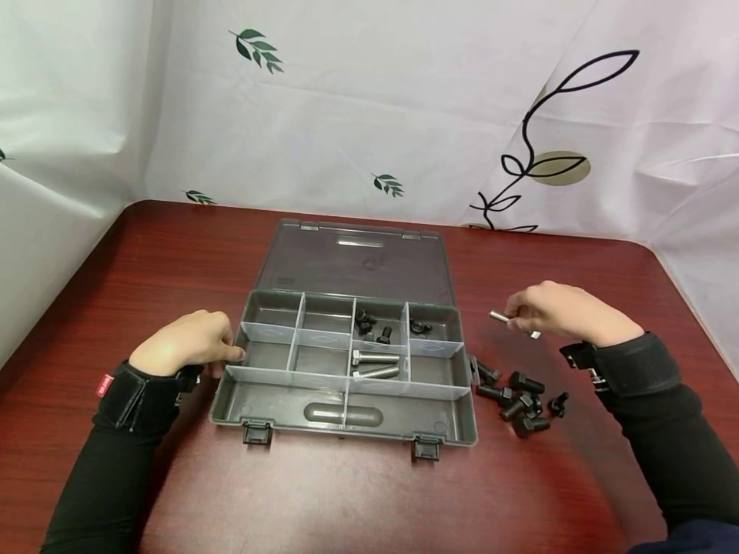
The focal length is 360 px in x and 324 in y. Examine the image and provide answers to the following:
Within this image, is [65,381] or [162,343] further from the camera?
[65,381]

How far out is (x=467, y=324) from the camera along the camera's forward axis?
1.889 ft

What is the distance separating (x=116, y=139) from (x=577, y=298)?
0.592 meters

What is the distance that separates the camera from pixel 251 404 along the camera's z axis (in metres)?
0.436

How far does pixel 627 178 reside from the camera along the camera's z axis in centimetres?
57.2

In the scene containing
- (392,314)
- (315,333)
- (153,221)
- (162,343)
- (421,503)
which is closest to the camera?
(162,343)

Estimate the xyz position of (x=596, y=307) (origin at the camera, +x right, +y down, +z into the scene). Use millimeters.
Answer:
(230, 35, 377)

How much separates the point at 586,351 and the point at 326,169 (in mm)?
451

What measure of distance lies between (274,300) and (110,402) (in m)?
0.239

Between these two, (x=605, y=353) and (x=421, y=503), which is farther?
(x=421, y=503)

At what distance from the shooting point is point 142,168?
57.9 centimetres

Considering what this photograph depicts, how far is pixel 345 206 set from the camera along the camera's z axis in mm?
655

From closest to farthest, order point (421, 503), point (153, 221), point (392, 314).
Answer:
point (421, 503) < point (392, 314) < point (153, 221)

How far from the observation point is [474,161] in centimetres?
55.5

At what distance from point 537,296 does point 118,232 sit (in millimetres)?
665

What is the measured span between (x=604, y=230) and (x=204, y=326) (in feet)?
2.209

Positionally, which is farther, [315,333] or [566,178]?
[566,178]

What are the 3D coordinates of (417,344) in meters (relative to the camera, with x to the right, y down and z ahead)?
(0.066, 0.104, 0.499)

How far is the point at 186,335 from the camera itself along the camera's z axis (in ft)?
1.148

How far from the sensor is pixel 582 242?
0.702 m

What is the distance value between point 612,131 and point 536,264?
259 mm

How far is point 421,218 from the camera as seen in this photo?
0.674m

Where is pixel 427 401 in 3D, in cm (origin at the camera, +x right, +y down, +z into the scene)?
(7.5, 17.9, 46.7)
